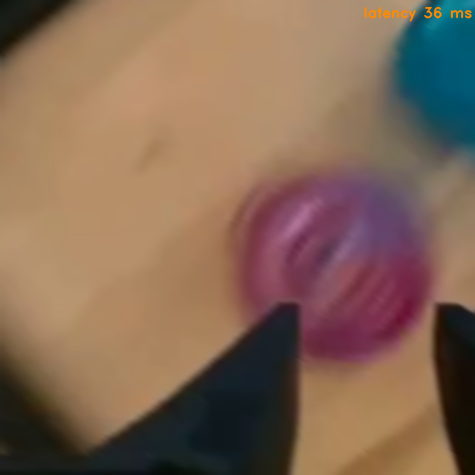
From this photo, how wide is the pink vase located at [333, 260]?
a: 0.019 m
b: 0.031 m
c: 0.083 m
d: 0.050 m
c

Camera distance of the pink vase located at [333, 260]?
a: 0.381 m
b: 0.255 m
b

